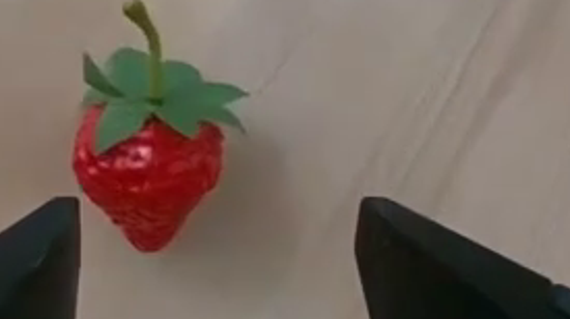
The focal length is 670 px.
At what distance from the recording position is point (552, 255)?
7.27 inches

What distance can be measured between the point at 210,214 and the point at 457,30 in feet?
0.251

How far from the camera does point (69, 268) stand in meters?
0.089

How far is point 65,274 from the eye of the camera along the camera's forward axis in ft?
0.283

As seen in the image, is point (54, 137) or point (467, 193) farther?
point (467, 193)

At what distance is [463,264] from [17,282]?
0.052 meters

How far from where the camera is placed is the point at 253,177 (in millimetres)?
163

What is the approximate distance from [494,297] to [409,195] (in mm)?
97

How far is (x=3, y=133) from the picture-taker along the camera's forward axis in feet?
0.480

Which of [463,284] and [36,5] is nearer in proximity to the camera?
[463,284]

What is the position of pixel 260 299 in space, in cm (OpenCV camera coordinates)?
(-0.7, 3.3, 16.5)

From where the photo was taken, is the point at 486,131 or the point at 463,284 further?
the point at 486,131

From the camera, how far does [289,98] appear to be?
164 mm

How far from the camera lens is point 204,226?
161 mm

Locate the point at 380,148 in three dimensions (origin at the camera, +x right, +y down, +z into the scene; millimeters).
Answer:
(22, -3, 171)

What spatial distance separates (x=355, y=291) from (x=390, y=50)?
0.059 metres

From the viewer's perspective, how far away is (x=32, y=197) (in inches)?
5.87
